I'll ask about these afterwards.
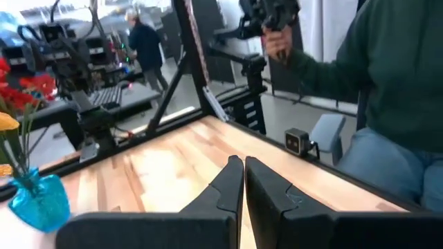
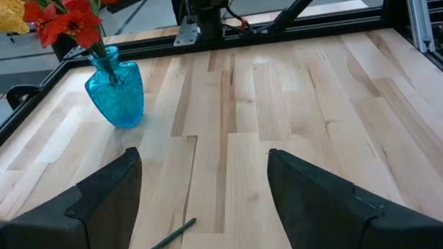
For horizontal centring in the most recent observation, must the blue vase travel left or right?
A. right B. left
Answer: A
